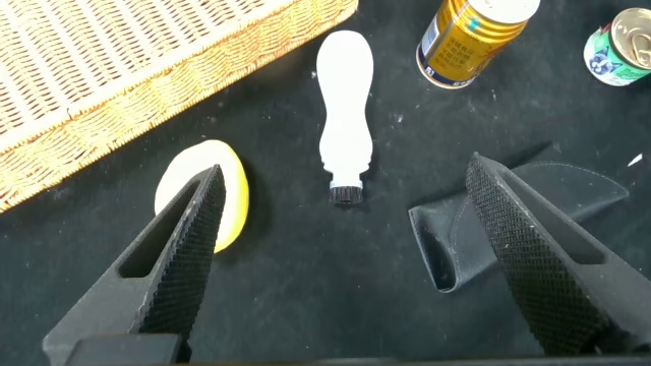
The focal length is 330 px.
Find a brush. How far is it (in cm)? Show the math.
Position in the image: (344, 92)
Opposite edges: (344, 31), (344, 202)
Apparent size = 202 - 31 = 171 px
Physical size ≈ 15.2 cm
Distance = focal length * physical size / apparent size = 330 * 15.2 / 171 = 29.3 cm
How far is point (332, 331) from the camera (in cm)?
25.9
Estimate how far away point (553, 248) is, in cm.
7.7
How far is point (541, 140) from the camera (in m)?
0.314
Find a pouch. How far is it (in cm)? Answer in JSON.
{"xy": [478, 244], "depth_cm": 24.9}
